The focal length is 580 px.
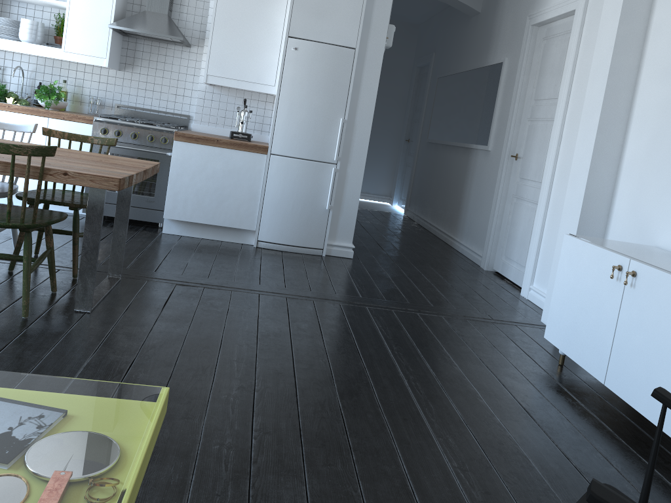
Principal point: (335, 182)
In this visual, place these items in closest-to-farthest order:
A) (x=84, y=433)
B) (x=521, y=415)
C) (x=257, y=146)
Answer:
(x=521, y=415)
(x=257, y=146)
(x=84, y=433)

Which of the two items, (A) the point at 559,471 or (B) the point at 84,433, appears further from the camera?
(B) the point at 84,433

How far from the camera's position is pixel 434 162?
7.83m

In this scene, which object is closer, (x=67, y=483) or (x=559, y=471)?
(x=559, y=471)

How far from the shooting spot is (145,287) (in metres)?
3.44

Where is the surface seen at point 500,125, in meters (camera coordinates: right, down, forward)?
(1.66, -0.57, 5.78)

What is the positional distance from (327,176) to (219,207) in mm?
953

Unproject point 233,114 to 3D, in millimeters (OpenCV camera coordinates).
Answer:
(-974, -649, 5518)

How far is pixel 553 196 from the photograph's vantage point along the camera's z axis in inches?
179

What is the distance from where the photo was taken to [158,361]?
247 centimetres

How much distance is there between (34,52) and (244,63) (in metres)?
1.83

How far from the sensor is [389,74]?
9.85 meters

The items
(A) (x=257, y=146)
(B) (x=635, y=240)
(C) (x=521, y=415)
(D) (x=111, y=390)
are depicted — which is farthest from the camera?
(D) (x=111, y=390)

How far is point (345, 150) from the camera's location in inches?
199

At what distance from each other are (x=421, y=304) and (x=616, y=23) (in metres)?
2.25

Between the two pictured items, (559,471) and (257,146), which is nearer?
(559,471)

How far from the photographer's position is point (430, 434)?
2.23 meters

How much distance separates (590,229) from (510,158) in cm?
177

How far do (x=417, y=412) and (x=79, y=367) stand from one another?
4.56 ft

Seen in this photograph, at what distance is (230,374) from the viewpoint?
97.0 inches

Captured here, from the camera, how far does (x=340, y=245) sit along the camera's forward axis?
5.11 m

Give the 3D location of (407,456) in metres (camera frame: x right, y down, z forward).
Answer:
(0.25, 0.97, 2.05)

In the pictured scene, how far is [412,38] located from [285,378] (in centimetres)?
817
